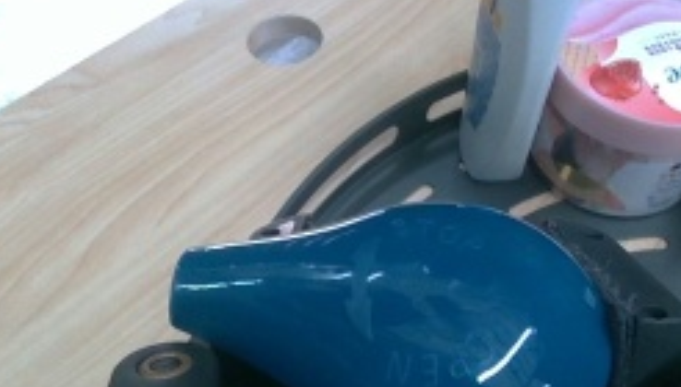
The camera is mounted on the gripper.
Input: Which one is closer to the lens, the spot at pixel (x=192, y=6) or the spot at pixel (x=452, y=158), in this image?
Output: Going with the spot at pixel (x=452, y=158).
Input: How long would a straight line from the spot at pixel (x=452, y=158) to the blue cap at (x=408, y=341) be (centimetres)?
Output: 27.6 centimeters or so.
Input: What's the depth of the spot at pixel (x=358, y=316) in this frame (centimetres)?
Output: Approximately 7.2 centimeters.
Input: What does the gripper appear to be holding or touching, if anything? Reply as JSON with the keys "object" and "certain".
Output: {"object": "glossy blue teardrop-shaped piece with raised lettering", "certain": false}
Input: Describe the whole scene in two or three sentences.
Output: A dark, curved tray with slots sits on a light wood-grain surface that has a round hole in it. A pale bottle and a pink-lidded tub with a strawberry picture stand in the tray. A shiny blue teardrop-shaped piece fills much of the foreground, with black parts on either side of it.
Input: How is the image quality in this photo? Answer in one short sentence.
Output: The photo is soft and slightly blurry, with a very bright area in the top left corner.
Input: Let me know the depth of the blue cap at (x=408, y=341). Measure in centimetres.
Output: It's about 7.1 centimeters away.
